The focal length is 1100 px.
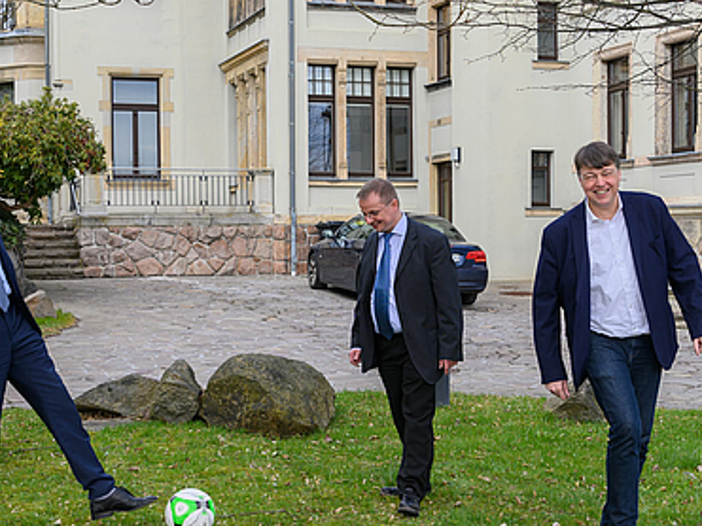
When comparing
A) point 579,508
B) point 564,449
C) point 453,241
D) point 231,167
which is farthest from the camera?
point 231,167

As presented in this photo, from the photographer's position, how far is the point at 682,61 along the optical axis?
59.4ft

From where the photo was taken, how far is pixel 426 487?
19.5ft

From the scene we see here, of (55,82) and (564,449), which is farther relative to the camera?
(55,82)

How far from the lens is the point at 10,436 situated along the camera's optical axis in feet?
25.9

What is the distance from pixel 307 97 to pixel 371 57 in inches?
72.1

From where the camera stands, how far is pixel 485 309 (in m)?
18.6

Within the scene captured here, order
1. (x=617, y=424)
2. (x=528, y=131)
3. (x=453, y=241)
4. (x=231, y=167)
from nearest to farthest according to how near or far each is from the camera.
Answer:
(x=617, y=424)
(x=453, y=241)
(x=528, y=131)
(x=231, y=167)

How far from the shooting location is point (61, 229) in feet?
85.1

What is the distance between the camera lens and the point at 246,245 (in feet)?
85.1

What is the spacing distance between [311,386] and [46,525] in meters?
2.94

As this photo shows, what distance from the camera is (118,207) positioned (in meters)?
26.4

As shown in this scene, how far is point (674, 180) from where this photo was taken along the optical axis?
717 inches

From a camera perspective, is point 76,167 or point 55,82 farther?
point 55,82

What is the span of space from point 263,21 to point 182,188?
15.7 ft

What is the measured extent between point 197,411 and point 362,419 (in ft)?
4.27

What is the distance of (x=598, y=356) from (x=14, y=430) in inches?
191

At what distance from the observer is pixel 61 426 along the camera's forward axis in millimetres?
5355

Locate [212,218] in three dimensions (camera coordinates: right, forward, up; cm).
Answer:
(-327, 2590, 105)

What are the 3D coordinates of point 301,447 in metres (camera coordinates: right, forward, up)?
(-0.34, 7.50, -1.27)

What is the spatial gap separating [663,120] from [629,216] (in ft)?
46.5

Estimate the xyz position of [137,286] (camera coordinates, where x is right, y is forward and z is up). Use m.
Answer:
(-4.43, 22.62, -0.49)

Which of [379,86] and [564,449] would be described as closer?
[564,449]
